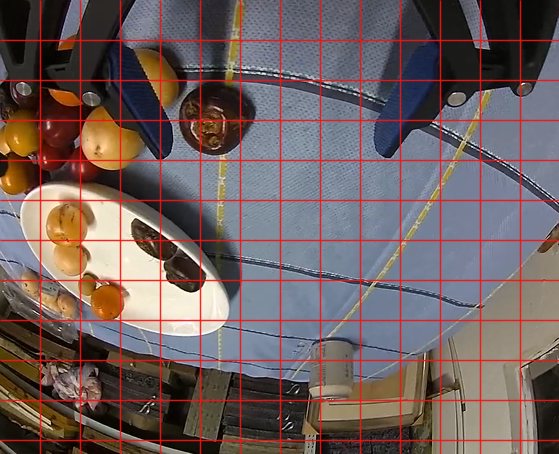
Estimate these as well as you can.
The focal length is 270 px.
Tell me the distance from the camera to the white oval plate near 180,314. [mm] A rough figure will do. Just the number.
317

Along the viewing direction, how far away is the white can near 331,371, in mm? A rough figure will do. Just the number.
333

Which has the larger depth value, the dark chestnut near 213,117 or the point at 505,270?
point at 505,270

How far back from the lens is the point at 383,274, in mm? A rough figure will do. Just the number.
252

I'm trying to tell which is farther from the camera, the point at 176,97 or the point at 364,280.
point at 364,280

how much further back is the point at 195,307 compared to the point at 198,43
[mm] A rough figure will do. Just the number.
176

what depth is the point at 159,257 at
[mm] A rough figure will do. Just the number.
201

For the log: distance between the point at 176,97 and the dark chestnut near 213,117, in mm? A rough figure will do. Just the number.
29

